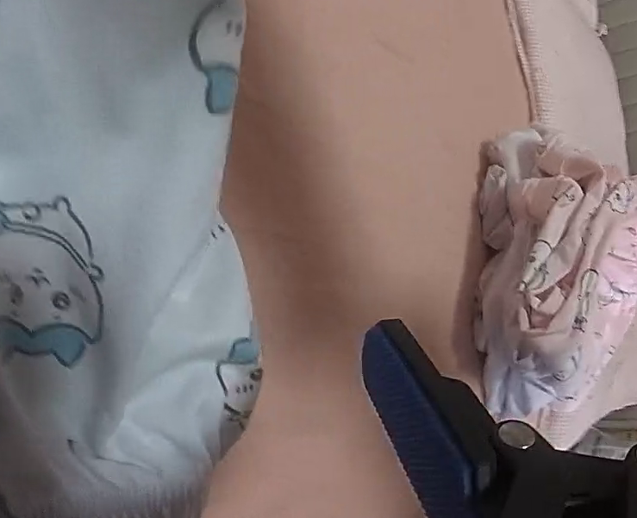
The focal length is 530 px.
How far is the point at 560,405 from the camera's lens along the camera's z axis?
1.399 feet

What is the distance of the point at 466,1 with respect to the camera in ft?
1.43

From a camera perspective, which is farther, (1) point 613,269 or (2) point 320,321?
(1) point 613,269

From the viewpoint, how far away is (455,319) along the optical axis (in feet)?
1.20

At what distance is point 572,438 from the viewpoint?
558 mm

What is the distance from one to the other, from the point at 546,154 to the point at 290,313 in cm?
26.8

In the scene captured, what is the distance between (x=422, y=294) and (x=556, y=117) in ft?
1.20

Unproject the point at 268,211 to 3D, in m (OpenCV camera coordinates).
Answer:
(-0.020, -0.019, 0.214)

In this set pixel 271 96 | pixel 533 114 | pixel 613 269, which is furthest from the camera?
pixel 533 114

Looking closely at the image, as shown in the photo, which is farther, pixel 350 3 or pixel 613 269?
pixel 613 269

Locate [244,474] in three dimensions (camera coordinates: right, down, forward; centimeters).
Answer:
(-2.6, 8.9, 20.5)

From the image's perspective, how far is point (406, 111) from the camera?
0.31 meters

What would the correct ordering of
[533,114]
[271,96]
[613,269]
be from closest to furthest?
[271,96] → [613,269] → [533,114]

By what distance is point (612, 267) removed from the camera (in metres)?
0.36

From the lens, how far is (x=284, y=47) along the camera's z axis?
0.22 metres

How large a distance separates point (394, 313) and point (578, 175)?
189mm

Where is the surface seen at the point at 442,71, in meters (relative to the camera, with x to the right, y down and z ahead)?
(0.097, -0.132, 0.368)

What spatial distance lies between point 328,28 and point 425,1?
5.87 inches

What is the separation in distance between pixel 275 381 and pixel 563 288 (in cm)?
22.6

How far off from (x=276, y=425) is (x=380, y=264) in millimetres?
106

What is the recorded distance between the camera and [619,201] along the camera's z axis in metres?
0.35

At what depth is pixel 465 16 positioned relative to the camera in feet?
1.41
